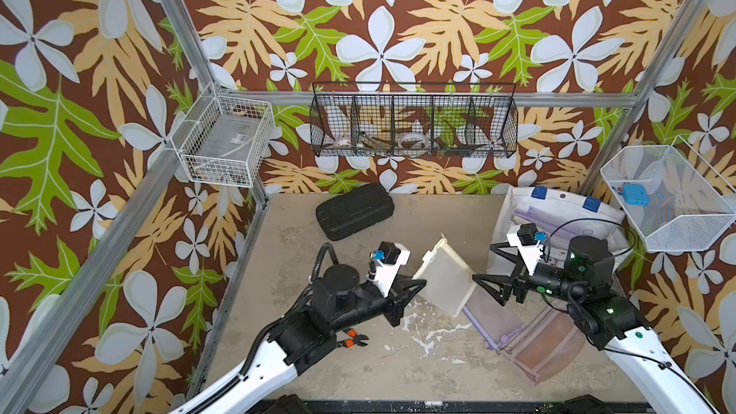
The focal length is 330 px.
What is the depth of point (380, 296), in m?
0.591
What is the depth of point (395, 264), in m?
0.577
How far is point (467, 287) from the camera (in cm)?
97.1
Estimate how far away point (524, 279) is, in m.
0.597
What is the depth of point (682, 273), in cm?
80.9
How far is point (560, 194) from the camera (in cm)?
94.0
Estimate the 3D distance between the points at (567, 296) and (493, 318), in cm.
36.2
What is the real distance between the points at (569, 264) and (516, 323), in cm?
41.4
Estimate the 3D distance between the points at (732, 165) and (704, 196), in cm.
8.5
